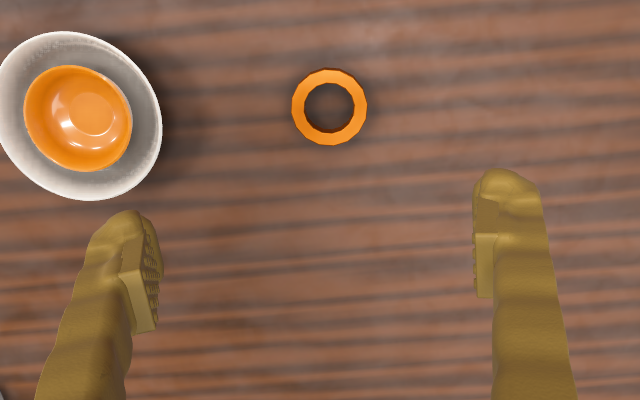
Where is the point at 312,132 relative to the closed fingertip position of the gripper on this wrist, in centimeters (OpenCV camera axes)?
(-0.4, -5.8, 23.6)

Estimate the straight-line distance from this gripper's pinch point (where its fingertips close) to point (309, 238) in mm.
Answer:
282

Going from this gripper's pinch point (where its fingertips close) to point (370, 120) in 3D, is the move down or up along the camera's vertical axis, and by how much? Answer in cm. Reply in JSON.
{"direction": "up", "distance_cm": 6.9}

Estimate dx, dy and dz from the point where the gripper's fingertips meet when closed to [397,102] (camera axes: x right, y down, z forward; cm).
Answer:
(6.0, -8.1, 24.1)

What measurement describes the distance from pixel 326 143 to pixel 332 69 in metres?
0.054

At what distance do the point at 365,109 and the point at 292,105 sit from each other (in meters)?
0.054

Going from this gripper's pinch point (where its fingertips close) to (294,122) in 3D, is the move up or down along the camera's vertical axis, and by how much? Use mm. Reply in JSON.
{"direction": "up", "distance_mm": 65}

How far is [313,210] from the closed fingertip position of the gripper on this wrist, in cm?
27.3

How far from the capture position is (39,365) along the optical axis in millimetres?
504

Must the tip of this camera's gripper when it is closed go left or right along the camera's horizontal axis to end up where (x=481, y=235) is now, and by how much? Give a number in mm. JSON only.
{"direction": "right", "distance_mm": 41}

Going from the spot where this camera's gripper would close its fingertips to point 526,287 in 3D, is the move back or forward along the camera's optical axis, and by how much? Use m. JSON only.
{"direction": "back", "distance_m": 0.064}

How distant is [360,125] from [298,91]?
5.2cm

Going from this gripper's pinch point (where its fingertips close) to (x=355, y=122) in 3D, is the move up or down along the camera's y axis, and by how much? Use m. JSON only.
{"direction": "up", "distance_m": 0.065}

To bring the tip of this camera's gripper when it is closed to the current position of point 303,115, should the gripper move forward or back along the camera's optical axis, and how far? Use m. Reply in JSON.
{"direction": "forward", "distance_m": 0.232}

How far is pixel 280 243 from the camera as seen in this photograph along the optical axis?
17.98 inches

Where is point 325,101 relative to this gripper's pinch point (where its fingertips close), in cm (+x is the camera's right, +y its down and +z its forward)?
(0.6, -8.2, 24.2)

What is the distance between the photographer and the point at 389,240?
17.86 inches

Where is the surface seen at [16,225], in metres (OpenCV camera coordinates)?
(-0.252, 0.021, 0.456)

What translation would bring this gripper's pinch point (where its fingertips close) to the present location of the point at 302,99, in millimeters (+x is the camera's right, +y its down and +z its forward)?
(-11, -81, 228)

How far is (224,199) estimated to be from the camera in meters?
0.444
